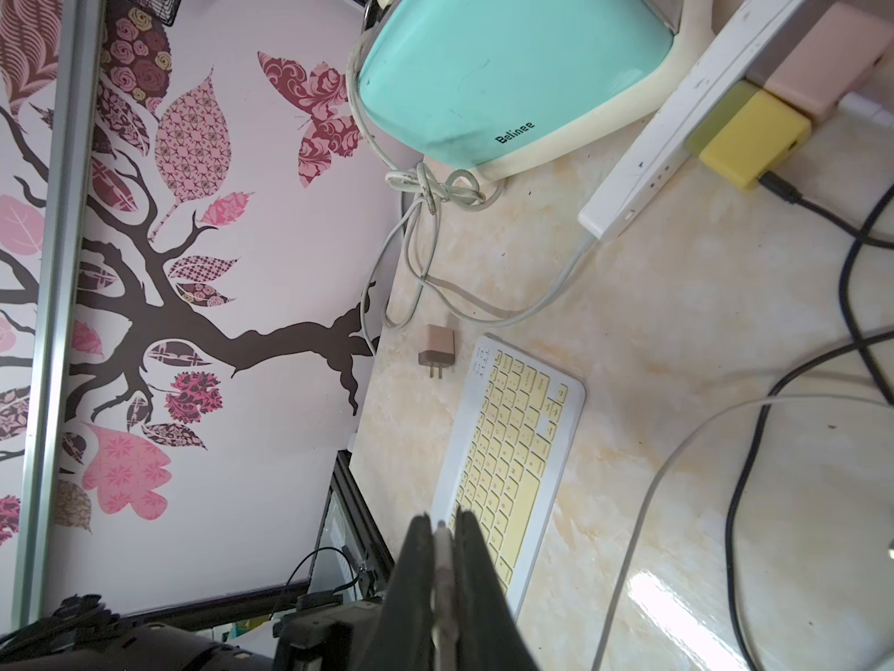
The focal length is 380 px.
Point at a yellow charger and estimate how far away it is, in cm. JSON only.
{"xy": [751, 131], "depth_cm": 21.7}
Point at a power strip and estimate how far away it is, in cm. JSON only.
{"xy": [654, 157], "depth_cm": 25.2}
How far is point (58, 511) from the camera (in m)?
0.560
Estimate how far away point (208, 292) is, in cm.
58.1
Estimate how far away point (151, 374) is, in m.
0.573
